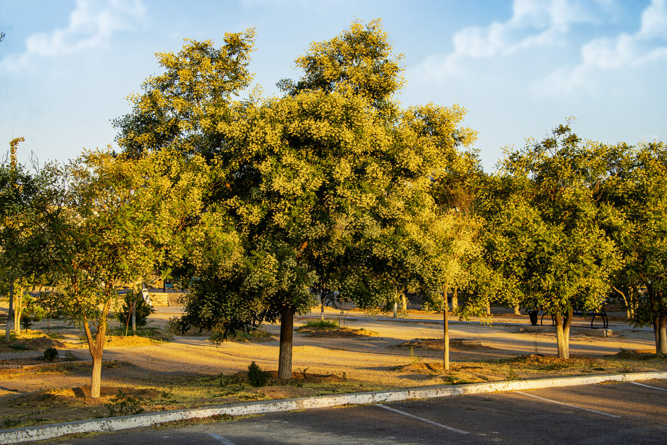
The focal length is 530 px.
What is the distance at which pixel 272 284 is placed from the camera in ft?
38.5

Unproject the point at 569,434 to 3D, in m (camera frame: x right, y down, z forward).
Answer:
(3.77, 3.38, 8.41)

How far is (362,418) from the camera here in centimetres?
955

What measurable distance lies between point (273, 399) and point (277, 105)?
24.0ft

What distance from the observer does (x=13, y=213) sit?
1042cm

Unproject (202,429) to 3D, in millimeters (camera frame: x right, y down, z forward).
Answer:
(-2134, 3380, 8586)

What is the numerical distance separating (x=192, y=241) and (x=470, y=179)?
15.6 meters

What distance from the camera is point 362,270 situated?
1303 centimetres

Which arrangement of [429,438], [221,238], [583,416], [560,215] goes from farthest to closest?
[560,215]
[221,238]
[583,416]
[429,438]

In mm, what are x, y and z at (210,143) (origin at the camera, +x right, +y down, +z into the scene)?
(-3345, -2159, 14305)

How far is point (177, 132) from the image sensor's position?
15688 millimetres

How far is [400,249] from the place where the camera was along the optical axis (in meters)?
12.4

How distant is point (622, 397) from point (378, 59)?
1159cm

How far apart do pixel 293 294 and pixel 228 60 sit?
846cm

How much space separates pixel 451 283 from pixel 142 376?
10264 millimetres

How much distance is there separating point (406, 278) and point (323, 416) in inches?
183

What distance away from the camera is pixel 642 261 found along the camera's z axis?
19047 mm

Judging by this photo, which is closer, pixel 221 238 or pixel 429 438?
pixel 429 438

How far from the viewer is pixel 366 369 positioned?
18422 millimetres

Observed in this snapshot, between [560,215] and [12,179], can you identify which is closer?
[12,179]

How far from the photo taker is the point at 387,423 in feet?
30.0

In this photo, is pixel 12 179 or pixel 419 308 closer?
pixel 12 179

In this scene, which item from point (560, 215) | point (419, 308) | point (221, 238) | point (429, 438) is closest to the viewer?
point (429, 438)
